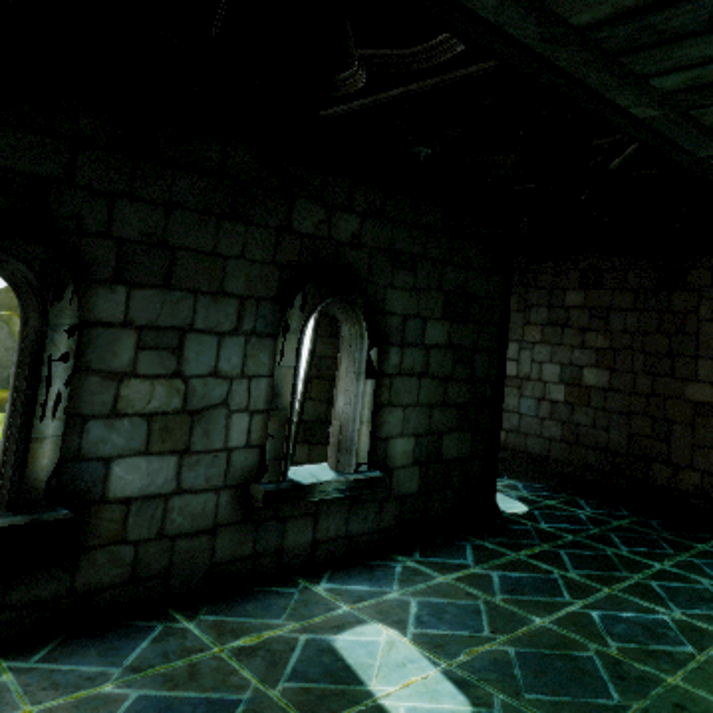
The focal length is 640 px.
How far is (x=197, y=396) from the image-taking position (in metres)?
6.18

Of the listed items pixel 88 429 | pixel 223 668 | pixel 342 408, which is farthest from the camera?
pixel 342 408

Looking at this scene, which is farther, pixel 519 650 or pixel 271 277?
pixel 271 277

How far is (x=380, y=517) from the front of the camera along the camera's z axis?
303 inches

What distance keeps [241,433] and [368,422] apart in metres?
1.54

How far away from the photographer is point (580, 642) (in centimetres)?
565

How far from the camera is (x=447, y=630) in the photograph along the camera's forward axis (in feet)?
19.1

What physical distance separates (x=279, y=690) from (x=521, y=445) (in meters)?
8.27

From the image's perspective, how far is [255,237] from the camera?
632 cm

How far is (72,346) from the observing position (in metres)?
5.50

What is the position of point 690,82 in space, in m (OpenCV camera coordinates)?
(2.23, -1.83, 3.76)

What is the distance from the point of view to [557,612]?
6226 mm

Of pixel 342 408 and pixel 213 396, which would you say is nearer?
pixel 213 396

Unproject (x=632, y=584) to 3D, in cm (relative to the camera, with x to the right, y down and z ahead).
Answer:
(305, 247, 695)

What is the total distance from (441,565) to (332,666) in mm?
2424

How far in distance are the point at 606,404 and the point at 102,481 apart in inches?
321

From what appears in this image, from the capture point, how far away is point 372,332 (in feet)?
24.0

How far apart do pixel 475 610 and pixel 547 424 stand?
20.4 ft

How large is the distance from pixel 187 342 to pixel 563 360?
302 inches

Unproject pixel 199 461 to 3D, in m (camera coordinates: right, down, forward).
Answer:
(-1.35, 0.90, 6.27)

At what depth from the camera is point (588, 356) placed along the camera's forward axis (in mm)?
11128

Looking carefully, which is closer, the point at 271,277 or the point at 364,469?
the point at 271,277

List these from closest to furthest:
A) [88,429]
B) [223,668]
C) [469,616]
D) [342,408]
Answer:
[223,668] → [88,429] → [469,616] → [342,408]
